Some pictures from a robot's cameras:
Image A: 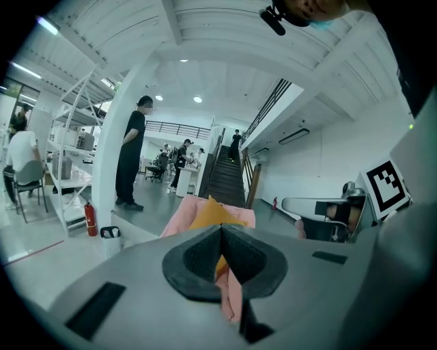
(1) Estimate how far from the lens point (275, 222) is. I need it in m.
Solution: About 2.26 meters
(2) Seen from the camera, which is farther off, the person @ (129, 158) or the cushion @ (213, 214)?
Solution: The person
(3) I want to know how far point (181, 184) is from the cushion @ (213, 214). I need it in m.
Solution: About 2.10 meters
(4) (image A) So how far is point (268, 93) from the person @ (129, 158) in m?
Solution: About 6.31 meters
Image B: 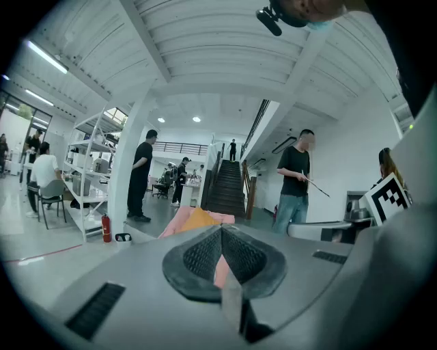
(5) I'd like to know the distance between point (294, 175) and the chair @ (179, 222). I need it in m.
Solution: About 1.45 meters
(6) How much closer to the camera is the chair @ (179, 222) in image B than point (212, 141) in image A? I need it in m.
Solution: 2.12 meters
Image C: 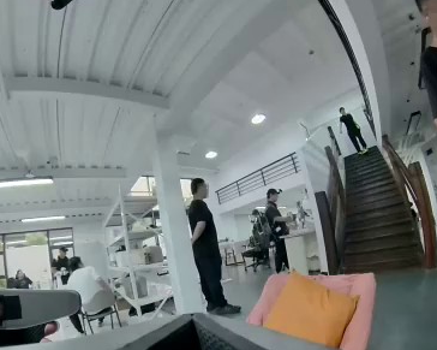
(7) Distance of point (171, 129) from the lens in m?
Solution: About 2.27 meters
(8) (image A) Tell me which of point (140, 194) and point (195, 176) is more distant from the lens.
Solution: Point (195, 176)
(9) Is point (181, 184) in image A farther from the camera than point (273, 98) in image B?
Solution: Yes
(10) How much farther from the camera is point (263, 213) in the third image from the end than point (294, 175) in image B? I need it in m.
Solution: 1.71 meters
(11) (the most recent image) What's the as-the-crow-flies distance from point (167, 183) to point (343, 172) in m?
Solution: About 5.10 meters
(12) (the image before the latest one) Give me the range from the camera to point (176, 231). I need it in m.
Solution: About 0.91 meters
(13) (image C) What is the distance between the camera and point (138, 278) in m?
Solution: About 1.83 meters
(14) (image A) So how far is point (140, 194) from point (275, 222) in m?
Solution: About 3.29 meters
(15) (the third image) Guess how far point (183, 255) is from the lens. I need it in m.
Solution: About 1.81 meters
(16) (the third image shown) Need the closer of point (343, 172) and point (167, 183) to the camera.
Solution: Point (167, 183)
